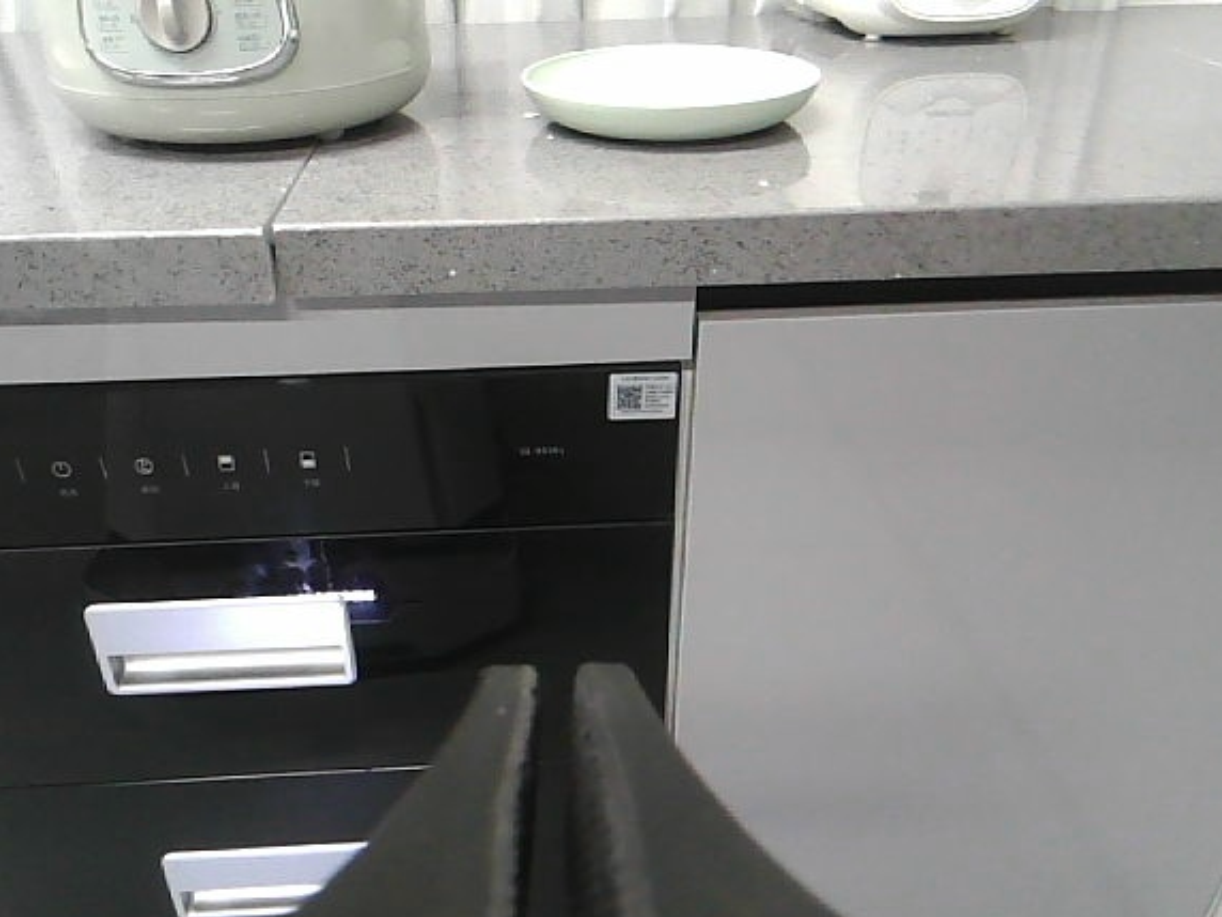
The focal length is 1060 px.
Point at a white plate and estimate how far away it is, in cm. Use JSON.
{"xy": [667, 90], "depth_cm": 75.9}
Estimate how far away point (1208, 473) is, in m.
0.654
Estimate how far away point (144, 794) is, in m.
0.768
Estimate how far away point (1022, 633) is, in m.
0.719
